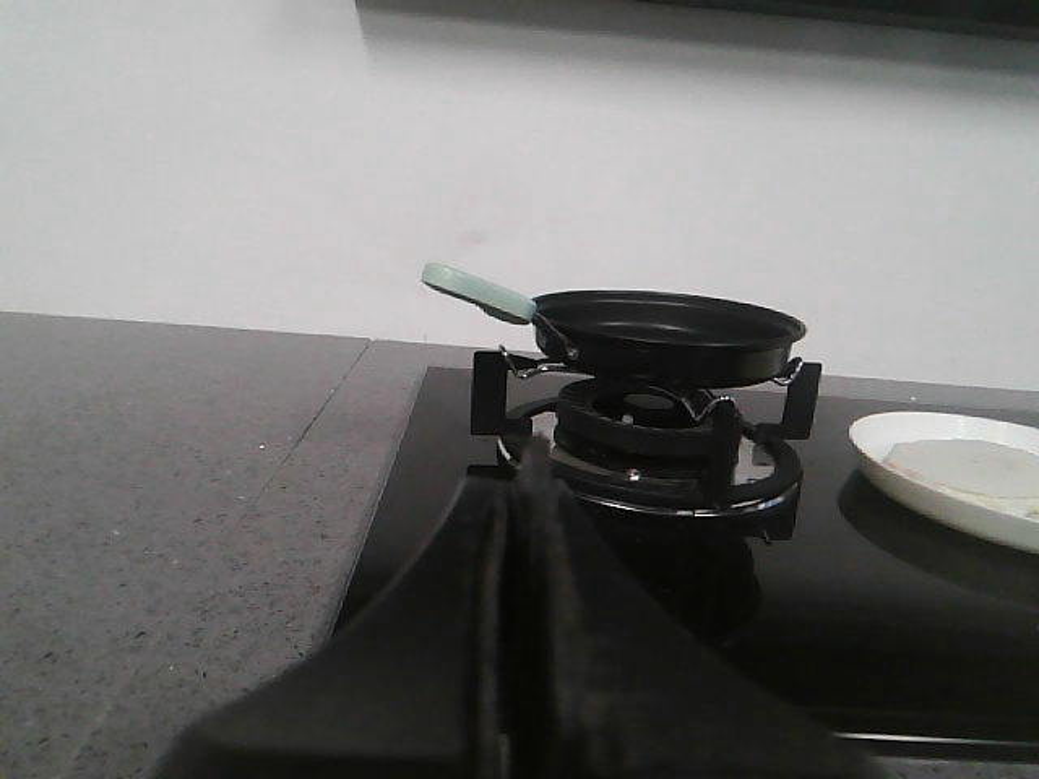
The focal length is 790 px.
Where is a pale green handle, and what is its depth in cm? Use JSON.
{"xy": [474, 291], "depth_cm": 37.2}
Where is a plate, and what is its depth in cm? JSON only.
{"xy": [879, 438], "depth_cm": 50.4}
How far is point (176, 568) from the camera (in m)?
0.33
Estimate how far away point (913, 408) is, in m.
0.67
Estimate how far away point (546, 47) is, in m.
0.68
